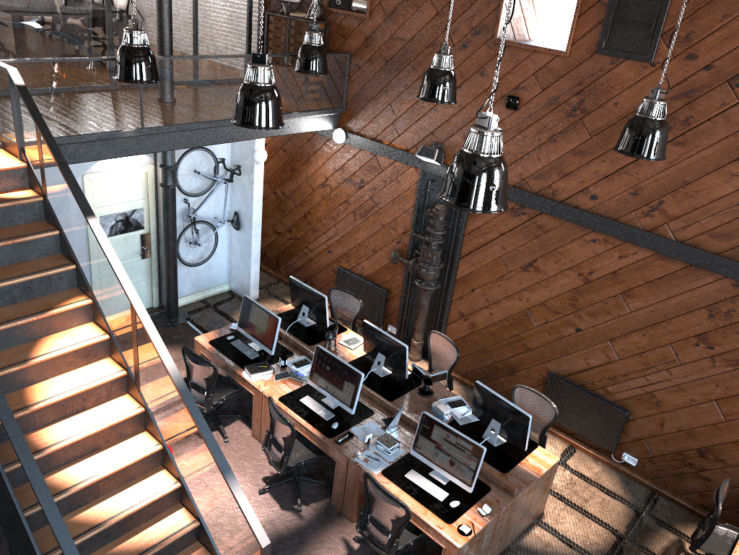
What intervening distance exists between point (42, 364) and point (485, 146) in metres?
3.80

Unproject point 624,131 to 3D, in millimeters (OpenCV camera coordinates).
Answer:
(2219, -1271, 5566)

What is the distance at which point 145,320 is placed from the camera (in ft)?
16.1

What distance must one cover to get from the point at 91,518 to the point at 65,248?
89.2 inches

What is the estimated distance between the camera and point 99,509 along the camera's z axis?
4.89 m

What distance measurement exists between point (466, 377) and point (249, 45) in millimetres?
5929

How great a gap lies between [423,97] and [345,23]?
2.66 metres

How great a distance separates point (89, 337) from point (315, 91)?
472 centimetres

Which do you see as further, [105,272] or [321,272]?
[321,272]

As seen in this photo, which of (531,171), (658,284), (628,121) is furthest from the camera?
(531,171)

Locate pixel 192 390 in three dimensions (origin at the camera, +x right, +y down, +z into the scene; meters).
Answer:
(-2.01, 1.28, 7.26)

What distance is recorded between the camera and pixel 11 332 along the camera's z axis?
16.6 ft

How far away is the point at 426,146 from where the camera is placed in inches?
321

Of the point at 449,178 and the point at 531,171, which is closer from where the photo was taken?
the point at 449,178

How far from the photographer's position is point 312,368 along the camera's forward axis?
278 inches

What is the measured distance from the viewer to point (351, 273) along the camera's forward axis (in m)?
9.82

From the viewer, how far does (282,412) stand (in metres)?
6.88

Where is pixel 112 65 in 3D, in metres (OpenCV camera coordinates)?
(-2.58, -2.13, 6.44)

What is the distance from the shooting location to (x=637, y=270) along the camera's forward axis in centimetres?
692

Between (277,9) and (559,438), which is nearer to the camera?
(559,438)

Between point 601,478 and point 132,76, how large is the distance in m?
6.74

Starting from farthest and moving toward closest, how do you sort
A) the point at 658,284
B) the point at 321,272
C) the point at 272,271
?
the point at 272,271 > the point at 321,272 > the point at 658,284

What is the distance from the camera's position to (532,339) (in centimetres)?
804
